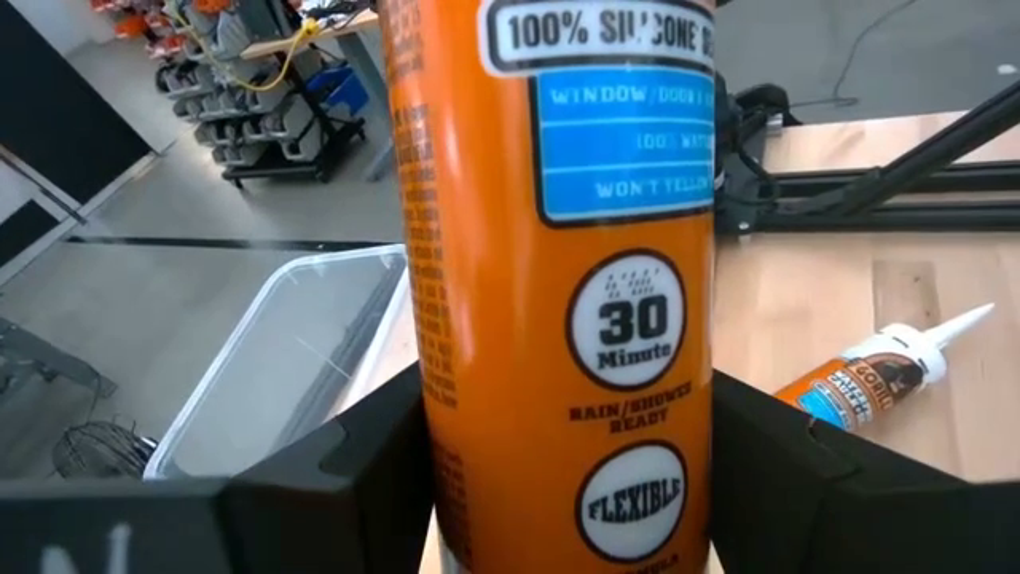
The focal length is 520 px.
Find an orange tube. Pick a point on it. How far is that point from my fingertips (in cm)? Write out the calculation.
Where the fingertips would meet: pixel (562, 382), depth ≈ 11.0 cm
Orange tube: pixel (550, 90), depth ≈ 6.2 cm
Forward = object depth − fingertip depth = 6.2 − 11.0 = -4.8 cm
Right of the fingertips ≈ -0.6 cm
Down from the fingertips ≈ -4.3 cm
Distance = √(forward² + right² + down²) = √((-4.8)² + (-0.6)² + (-4.3)²) = 6.5 cm
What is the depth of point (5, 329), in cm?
200.4
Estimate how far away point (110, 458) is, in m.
1.240
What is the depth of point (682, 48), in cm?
6.7
